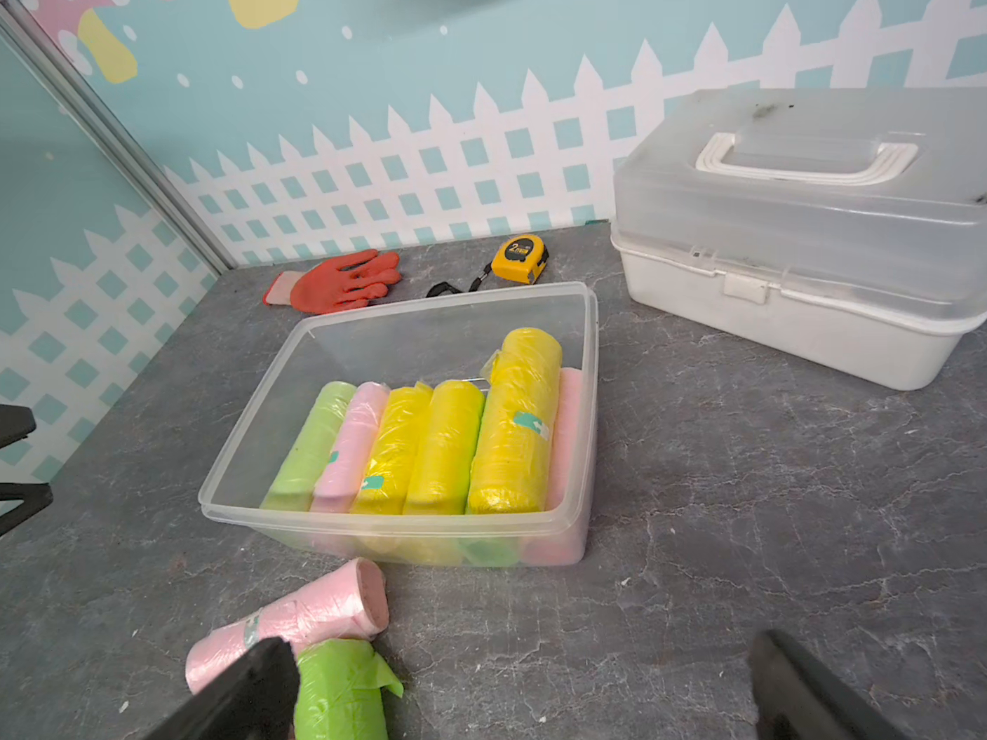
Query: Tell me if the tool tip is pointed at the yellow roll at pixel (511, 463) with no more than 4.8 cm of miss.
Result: no
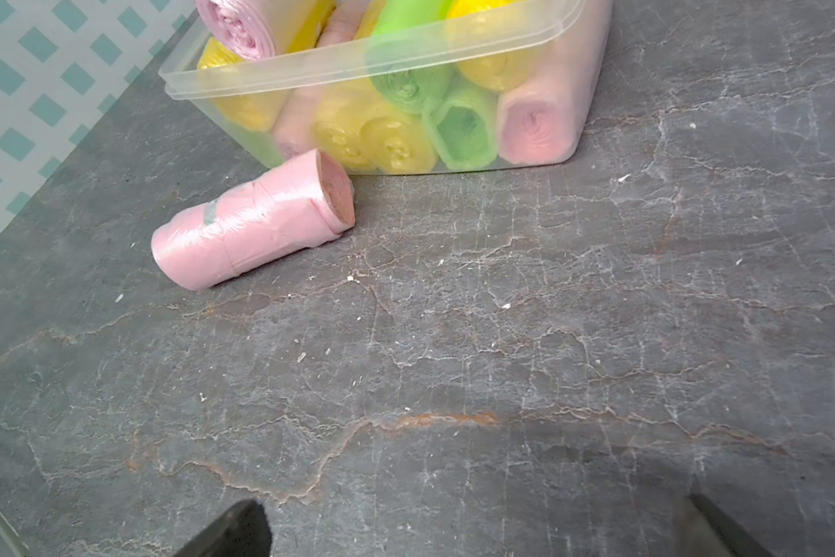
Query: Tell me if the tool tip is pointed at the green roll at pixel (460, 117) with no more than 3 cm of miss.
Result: no
